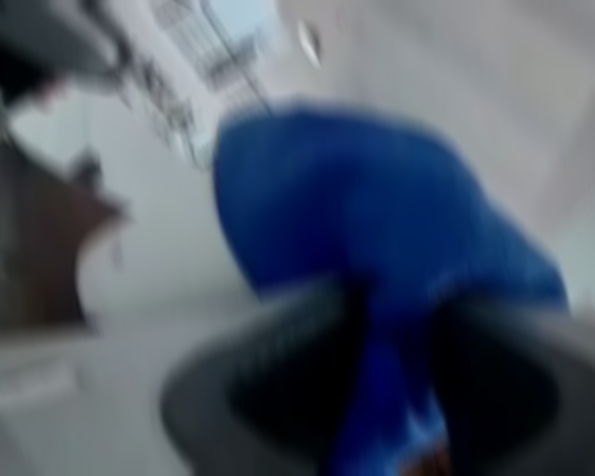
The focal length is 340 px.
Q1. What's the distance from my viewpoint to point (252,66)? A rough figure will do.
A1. 659cm

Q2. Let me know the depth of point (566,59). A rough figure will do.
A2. 190cm

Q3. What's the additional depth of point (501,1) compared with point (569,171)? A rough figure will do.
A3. 97cm

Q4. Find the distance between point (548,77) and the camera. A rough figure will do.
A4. 221cm

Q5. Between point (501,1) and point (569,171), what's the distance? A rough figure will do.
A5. 212cm

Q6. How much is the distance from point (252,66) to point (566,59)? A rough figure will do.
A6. 608cm

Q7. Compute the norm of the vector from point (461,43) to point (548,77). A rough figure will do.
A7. 114cm

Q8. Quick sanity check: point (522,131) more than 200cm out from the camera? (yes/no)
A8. Yes

